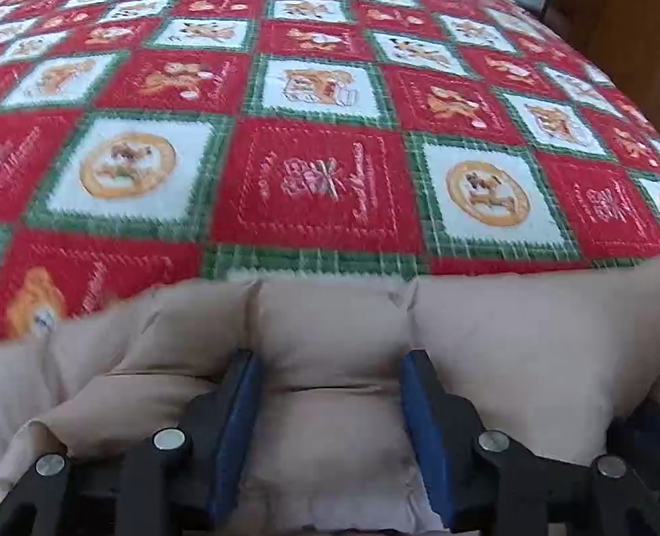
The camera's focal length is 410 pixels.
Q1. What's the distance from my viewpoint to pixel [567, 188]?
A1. around 22.1 cm

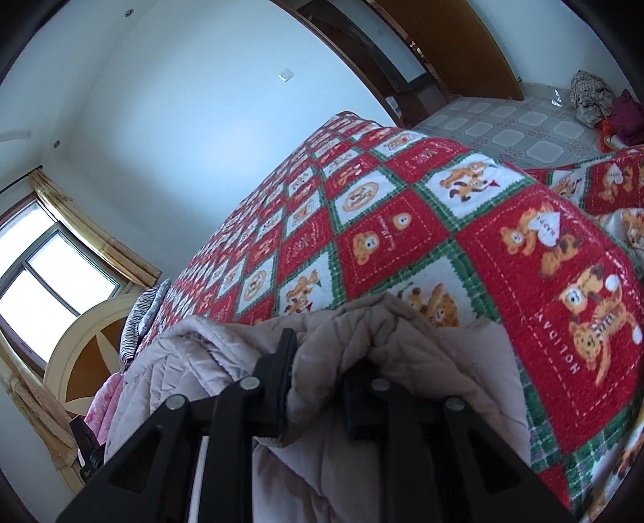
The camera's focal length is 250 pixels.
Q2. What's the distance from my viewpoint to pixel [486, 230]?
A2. around 12.8 cm

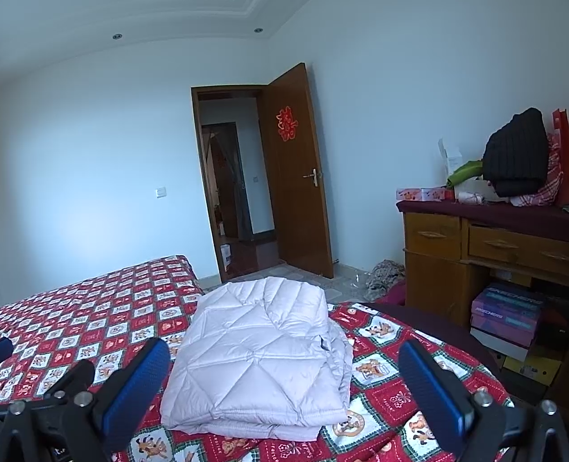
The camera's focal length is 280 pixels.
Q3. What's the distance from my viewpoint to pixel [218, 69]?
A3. around 246.9 cm

